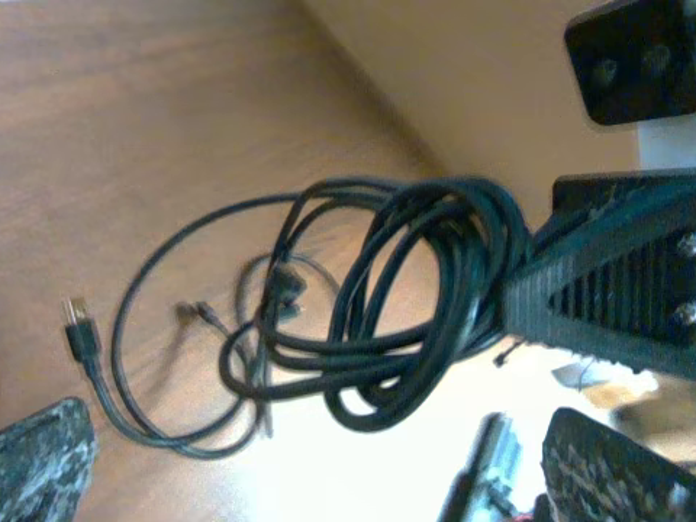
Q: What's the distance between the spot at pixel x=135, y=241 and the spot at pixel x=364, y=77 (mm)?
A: 596mm
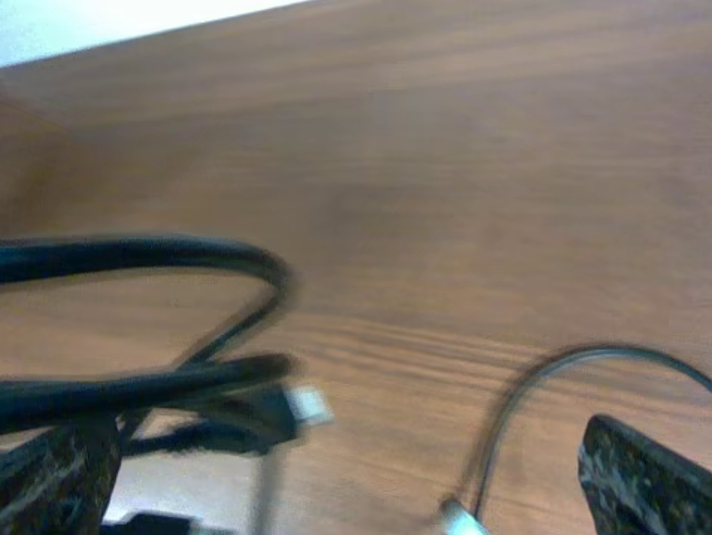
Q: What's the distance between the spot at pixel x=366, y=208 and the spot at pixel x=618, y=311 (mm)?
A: 219mm
